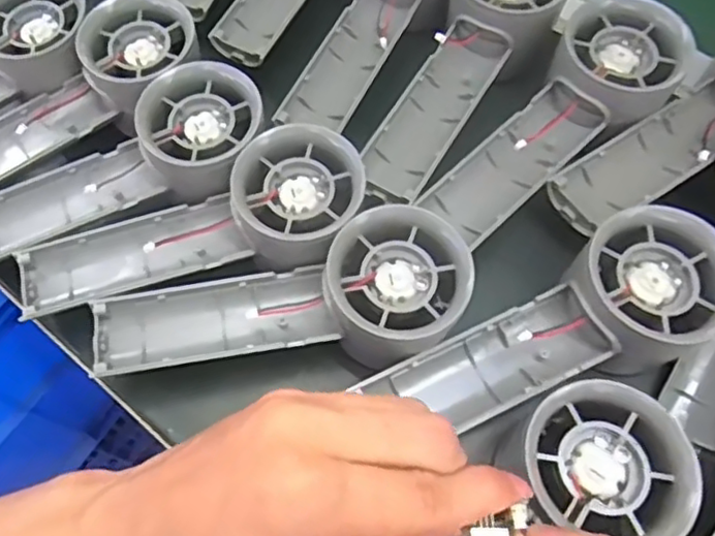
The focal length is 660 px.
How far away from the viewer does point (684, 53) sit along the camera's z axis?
31.0 centimetres

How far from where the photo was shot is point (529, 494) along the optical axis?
22.4 cm

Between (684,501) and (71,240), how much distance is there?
261mm

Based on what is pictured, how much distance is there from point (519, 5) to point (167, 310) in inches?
8.93

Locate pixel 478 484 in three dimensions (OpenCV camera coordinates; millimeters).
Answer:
(37, 67, 213)

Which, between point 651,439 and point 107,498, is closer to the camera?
point 107,498

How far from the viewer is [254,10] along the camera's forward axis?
0.352 m

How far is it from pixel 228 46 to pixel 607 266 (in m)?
0.218

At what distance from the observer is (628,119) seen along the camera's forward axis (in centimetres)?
32.0

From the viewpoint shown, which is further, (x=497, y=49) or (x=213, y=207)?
(x=497, y=49)

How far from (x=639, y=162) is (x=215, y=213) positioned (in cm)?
20.2

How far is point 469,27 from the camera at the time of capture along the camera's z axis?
340 mm

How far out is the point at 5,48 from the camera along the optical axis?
311mm

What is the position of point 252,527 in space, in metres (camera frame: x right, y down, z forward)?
(-0.029, 0.070, 0.181)

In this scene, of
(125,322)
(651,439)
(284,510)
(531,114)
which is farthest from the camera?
(531,114)

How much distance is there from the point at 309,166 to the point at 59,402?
1.251 ft

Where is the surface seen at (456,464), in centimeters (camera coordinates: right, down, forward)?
(3.0, 6.0, 21.1)

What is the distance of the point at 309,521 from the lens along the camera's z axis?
0.600 feet

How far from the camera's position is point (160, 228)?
0.299m

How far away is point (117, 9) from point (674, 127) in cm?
28.0

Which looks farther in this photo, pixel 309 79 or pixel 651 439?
pixel 309 79

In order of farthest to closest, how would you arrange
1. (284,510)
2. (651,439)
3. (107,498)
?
(651,439) > (107,498) > (284,510)

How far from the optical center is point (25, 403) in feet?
1.751
